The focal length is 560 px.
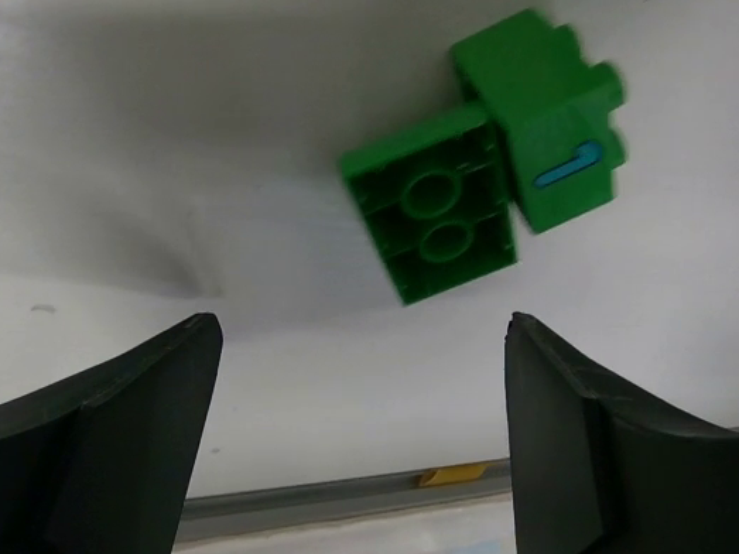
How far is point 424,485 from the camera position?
12.65 inches

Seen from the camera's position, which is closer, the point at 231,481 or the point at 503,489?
the point at 231,481

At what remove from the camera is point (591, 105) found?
0.324 feet

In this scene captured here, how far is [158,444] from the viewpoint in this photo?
0.371 ft

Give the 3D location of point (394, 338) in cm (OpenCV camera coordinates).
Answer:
(0.9, 2.1, 19.4)

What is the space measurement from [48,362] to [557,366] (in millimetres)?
141

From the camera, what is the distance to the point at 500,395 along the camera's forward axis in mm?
247

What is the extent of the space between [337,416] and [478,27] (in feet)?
0.525

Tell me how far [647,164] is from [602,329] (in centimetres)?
8.8

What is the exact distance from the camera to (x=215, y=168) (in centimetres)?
12.4

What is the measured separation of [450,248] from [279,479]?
0.571 ft

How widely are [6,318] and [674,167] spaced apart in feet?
0.621

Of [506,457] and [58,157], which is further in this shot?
[506,457]

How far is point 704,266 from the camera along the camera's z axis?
206mm

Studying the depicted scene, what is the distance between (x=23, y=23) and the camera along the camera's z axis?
0.305 ft

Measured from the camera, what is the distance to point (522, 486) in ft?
0.378

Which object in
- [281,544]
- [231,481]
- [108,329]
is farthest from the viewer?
[281,544]

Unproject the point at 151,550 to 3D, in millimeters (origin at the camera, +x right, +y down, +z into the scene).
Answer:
(-43, 55, 110)

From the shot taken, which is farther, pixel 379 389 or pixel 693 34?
pixel 379 389

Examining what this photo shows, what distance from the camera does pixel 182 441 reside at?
4.94 inches

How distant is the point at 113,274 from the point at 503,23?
0.361 ft

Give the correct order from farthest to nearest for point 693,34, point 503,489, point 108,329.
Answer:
1. point 503,489
2. point 108,329
3. point 693,34

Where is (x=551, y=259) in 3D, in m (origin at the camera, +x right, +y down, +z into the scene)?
(0.059, -0.006, 0.180)
